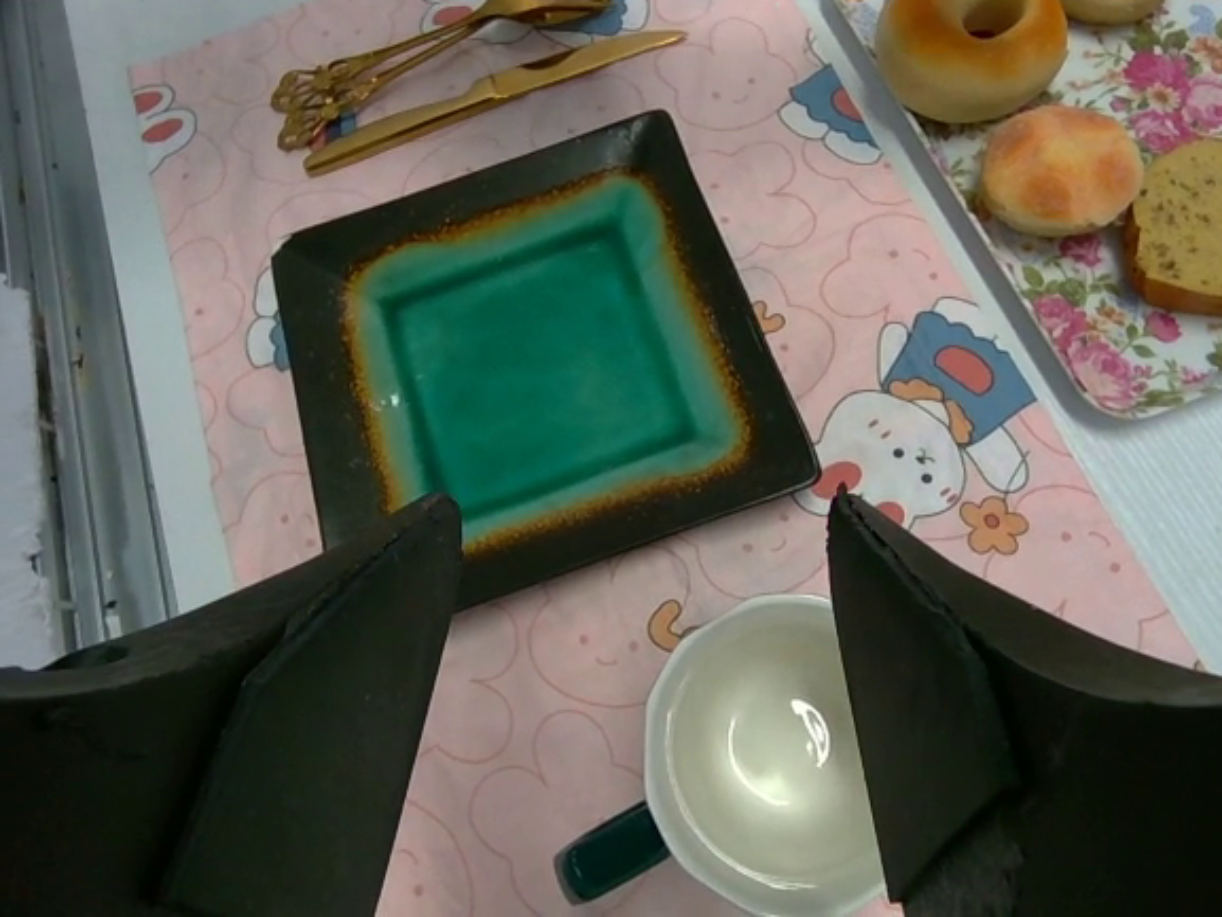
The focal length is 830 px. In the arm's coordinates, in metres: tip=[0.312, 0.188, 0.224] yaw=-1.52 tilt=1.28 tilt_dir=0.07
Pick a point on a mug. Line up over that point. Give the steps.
Mug: pixel (755, 801)
Where the gripper would land: (694, 652)
Gap right in the picture ≈ 0.023 m
Gap up in the picture ≈ -0.056 m
Picture right, in the arm's axes = (cos(yaw), sin(yaw)) = (cos(-1.52), sin(-1.52)) = (0.051, -0.999)
Picture up, in the arm's axes = (-sin(yaw), cos(yaw)) = (0.999, 0.051)
Move = gap right × picture right + gap up × picture up = 0.023 × (0.051, -0.999) + (-0.056) × (0.999, 0.051) = (-0.055, -0.026) m
New position = tip + move = (0.312, 0.188) + (-0.055, -0.026) = (0.257, 0.162) m
Length of the move = √((-0.055)² + (-0.026)²) = 0.061 m
Lined up already (within 0.02 m)? 0.061 ≥ 0.02, so no
